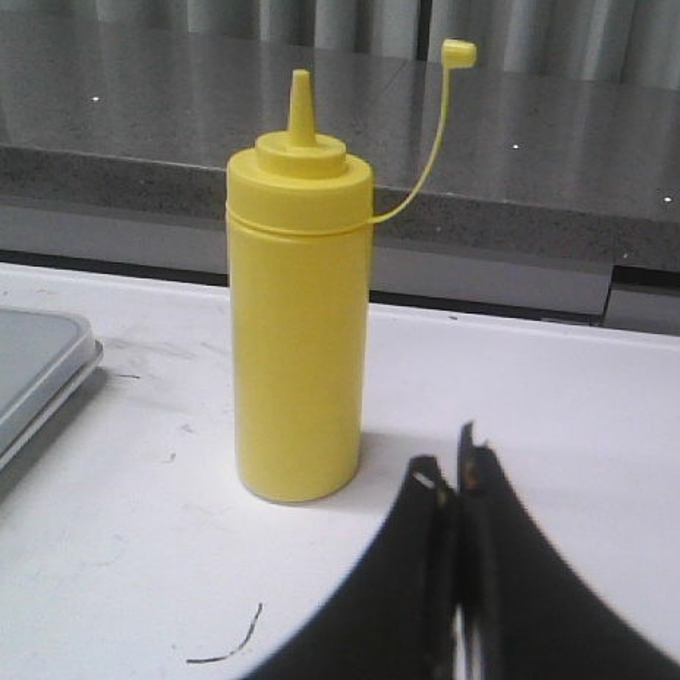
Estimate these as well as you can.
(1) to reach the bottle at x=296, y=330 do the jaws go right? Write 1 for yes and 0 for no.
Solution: 0
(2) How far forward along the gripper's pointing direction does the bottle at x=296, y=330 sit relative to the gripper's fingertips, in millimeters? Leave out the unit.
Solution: 191
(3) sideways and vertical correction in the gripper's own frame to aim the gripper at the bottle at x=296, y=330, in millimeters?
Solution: left: 67 / down: 46
